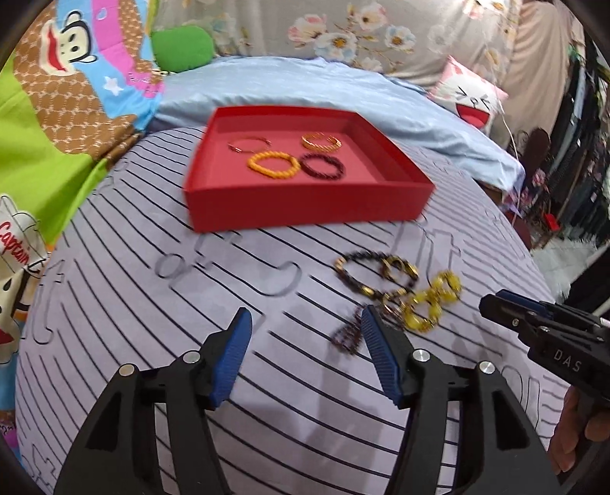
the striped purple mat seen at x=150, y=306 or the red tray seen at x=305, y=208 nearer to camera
striped purple mat
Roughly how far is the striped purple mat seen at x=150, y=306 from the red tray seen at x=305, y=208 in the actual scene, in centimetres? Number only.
15.2
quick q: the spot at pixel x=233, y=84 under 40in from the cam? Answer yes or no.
Yes.
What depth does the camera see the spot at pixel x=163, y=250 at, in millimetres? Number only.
183
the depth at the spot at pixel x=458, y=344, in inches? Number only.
6.2
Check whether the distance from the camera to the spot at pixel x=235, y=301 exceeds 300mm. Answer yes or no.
No.
